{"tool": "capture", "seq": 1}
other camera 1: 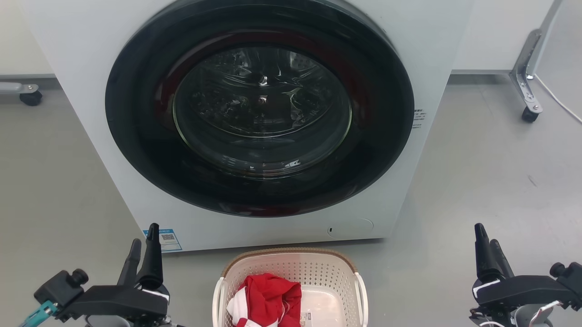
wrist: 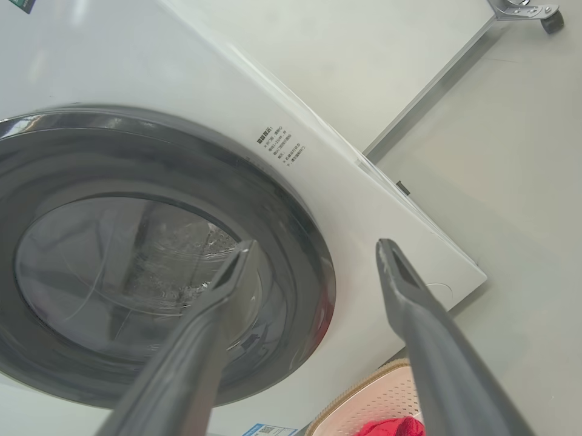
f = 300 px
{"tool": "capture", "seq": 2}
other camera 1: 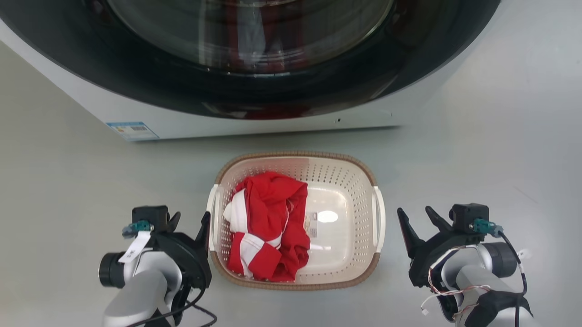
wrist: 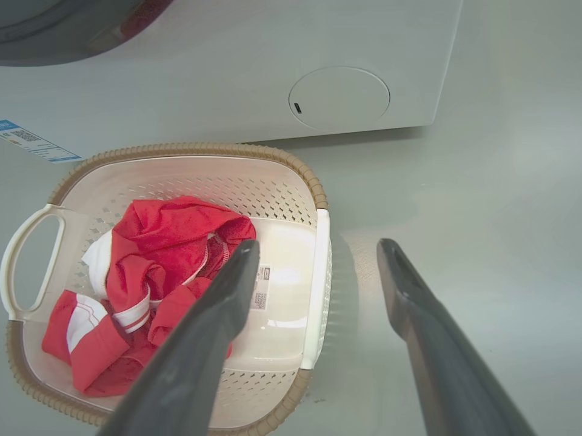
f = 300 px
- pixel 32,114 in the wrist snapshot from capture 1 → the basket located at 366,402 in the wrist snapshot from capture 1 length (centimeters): 58
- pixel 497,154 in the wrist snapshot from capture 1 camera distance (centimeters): 65
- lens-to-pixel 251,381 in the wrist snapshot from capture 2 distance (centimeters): 30
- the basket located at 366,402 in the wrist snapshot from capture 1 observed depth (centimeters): 47
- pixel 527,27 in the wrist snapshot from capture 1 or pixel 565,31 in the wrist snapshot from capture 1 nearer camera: pixel 565,31 in the wrist snapshot from capture 1
